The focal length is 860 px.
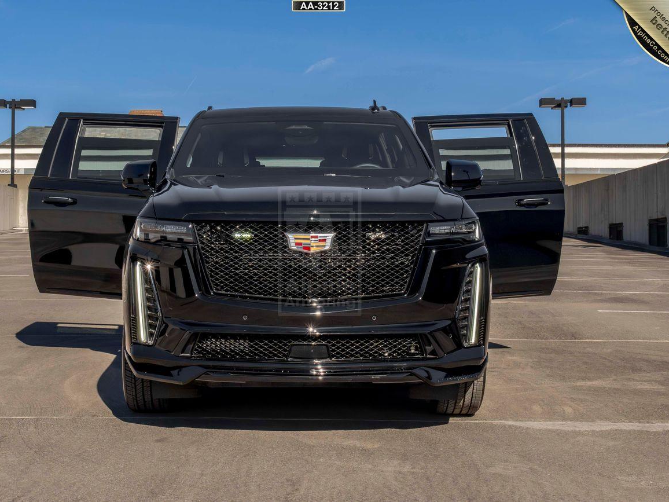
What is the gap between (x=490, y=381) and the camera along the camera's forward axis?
6.31 metres

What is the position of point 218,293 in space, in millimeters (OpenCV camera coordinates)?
(-608, 224, 4521)

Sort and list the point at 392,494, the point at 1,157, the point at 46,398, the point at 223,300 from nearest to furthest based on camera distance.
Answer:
the point at 392,494
the point at 223,300
the point at 46,398
the point at 1,157

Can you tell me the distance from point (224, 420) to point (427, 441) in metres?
1.21

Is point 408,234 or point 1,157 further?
point 1,157

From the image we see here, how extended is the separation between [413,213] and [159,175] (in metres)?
3.25

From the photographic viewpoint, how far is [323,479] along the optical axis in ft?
12.6

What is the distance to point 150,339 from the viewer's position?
4570 mm

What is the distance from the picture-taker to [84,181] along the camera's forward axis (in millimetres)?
6760

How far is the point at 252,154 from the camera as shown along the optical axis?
6.08 metres

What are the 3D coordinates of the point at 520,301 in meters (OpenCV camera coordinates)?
(2.74, 0.75, 12.78)

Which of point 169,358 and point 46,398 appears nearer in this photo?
point 169,358

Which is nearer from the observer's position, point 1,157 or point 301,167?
point 301,167

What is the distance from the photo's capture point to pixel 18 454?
4.23 metres

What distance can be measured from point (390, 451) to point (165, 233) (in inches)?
64.2

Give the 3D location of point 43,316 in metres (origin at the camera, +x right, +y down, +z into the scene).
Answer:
(-3.53, 0.79, 10.42)

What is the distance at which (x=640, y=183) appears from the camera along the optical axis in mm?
30756

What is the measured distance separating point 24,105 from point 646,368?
36.0 m

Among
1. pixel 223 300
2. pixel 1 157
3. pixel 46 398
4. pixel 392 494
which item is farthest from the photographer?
pixel 1 157

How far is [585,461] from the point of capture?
166 inches

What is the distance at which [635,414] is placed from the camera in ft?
17.4

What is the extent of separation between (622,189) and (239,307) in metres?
31.3

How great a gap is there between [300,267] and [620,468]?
184 centimetres
